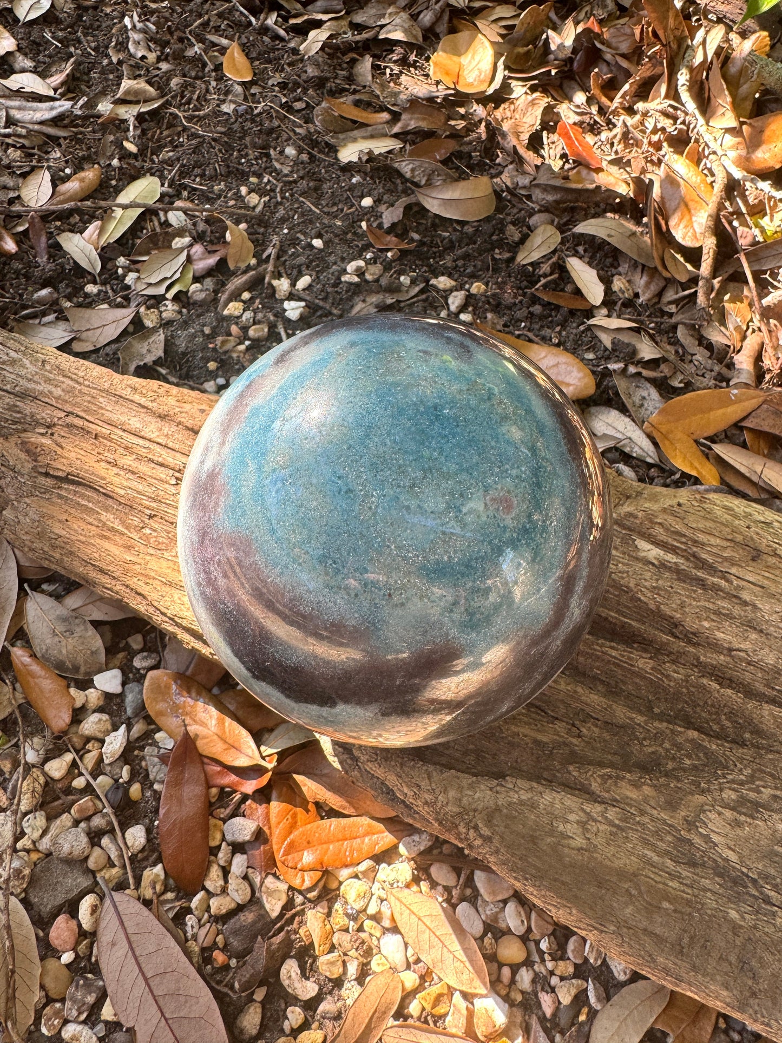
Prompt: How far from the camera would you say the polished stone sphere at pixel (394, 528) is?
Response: From the viewpoint of this photo, the polished stone sphere at pixel (394, 528) is 46.1 centimetres away.

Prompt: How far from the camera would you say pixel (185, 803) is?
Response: From the viewpoint of this photo, pixel (185, 803) is 61.9 centimetres away.

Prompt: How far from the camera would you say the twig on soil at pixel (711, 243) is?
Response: From the viewpoint of this photo, the twig on soil at pixel (711, 243) is 73.2 centimetres away.

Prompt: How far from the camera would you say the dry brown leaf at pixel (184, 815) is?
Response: From the viewpoint of this photo, the dry brown leaf at pixel (184, 815) is 61.6 centimetres away.

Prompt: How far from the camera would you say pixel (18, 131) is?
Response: From the viewpoint of this photo, pixel (18, 131) is 83.7 centimetres away.

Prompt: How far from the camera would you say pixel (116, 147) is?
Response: From the viewpoint of this photo, pixel (116, 147) is 83.6 centimetres away.

